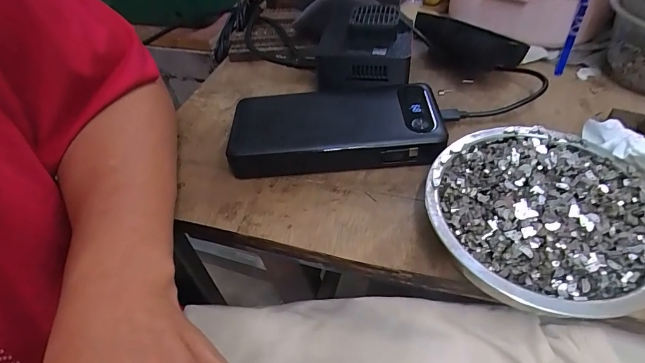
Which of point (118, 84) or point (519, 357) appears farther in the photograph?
point (118, 84)

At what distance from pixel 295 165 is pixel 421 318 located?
0.130 metres

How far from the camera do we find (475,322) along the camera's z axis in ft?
0.703

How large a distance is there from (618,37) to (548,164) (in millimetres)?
154

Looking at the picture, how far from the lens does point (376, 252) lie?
0.730 feet

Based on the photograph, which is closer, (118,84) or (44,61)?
(44,61)

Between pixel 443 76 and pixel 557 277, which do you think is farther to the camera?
pixel 443 76

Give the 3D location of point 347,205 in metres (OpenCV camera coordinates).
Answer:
(0.017, 0.016, 0.251)

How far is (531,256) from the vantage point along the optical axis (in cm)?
19.3

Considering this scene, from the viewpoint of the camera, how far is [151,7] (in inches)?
21.72

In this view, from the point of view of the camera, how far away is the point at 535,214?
202 millimetres

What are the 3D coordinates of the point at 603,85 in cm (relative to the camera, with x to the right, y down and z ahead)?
(23.3, -8.0, 30.8)

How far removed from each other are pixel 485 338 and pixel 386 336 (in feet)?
0.180

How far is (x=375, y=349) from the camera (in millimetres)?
217

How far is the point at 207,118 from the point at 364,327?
0.218m

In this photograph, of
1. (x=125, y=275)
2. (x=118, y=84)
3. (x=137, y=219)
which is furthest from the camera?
(x=118, y=84)

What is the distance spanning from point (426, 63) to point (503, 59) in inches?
3.04

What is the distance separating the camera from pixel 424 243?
22.3cm

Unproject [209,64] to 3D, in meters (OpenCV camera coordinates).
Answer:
(-0.161, -0.166, 0.529)

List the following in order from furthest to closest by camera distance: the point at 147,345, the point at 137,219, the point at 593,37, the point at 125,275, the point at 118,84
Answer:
the point at 593,37
the point at 118,84
the point at 137,219
the point at 125,275
the point at 147,345

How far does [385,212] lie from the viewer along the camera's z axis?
24.4 cm

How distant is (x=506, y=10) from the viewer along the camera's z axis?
33.2cm

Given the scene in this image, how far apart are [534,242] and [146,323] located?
19.5 centimetres
